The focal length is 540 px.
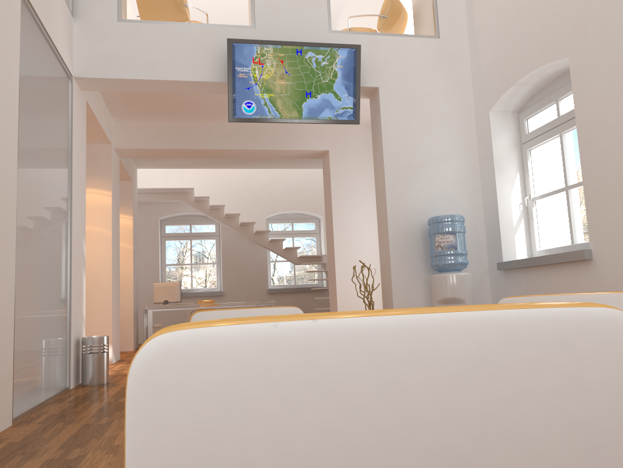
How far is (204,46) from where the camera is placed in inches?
221

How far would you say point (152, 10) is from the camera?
18.3 ft

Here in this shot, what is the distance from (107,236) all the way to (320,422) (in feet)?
23.1

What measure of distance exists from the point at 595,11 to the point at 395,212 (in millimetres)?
2541

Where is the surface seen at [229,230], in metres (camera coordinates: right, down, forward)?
(-1.80, -0.07, 11.80)

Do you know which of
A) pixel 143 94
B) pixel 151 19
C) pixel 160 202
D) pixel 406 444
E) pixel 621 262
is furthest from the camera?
pixel 160 202

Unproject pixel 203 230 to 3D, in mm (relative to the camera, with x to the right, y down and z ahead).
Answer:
(-2758, -85, 13781)

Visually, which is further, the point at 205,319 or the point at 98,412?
the point at 205,319

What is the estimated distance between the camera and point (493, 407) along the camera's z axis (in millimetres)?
905

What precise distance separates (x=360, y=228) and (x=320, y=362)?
7414mm

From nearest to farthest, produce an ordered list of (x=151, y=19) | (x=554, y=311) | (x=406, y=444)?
(x=406, y=444), (x=554, y=311), (x=151, y=19)

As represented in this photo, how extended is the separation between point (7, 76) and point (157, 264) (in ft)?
26.9

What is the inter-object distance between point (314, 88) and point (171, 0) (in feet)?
5.76

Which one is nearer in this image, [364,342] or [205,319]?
[364,342]

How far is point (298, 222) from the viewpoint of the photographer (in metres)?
12.5

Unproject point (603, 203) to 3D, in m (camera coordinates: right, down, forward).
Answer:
(2.27, -0.24, 4.18)

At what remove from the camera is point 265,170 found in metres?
12.1

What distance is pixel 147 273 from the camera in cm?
1136

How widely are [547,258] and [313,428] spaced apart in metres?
4.44

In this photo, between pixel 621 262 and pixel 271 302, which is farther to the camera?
pixel 271 302

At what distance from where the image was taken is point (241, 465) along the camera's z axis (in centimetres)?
84

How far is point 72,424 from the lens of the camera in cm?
337

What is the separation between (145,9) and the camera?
557 cm
